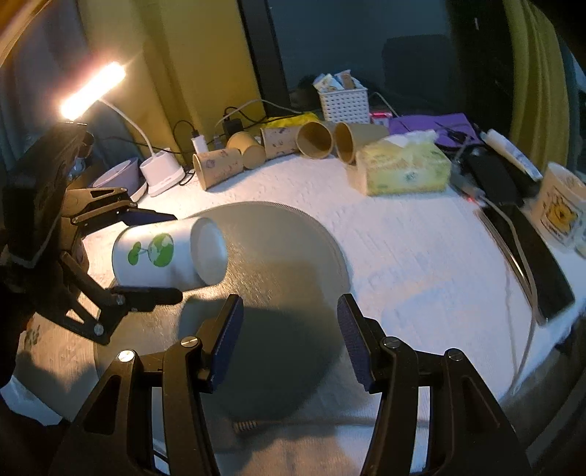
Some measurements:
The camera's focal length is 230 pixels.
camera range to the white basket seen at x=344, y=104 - 0.391 m
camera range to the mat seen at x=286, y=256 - 0.230 m
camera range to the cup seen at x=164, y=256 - 0.132 m
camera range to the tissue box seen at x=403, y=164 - 0.242 m
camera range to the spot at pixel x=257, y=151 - 0.405 m
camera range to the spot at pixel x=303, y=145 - 0.411 m
